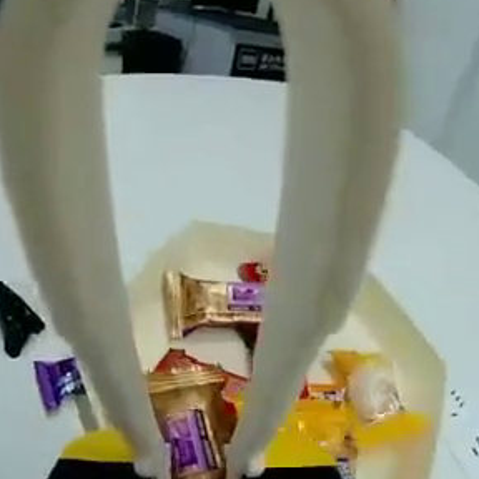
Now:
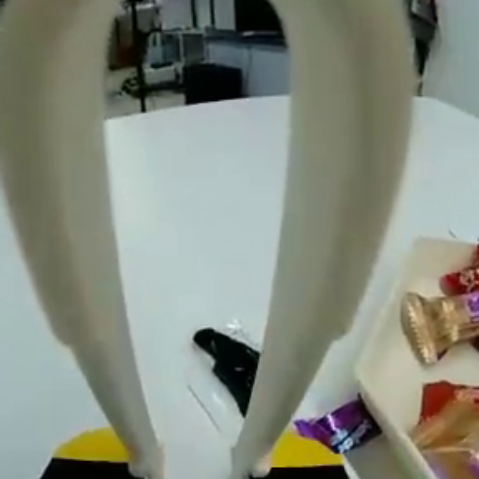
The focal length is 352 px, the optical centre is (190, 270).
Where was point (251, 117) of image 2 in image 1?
[141, 93]
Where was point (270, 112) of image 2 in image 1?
[162, 90]
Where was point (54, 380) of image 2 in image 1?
out of view
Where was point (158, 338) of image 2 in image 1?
out of view
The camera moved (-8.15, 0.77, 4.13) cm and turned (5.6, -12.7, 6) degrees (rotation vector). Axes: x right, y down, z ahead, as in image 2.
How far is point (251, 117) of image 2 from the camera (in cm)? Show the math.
Match in image 1: (141, 93)
Lens distortion: too large to triangulate
Estimated depth: about 48.8 cm
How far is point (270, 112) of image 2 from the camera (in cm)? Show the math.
Match in image 1: (162, 90)
Lens distortion: too large to triangulate
Estimated depth: about 50.9 cm
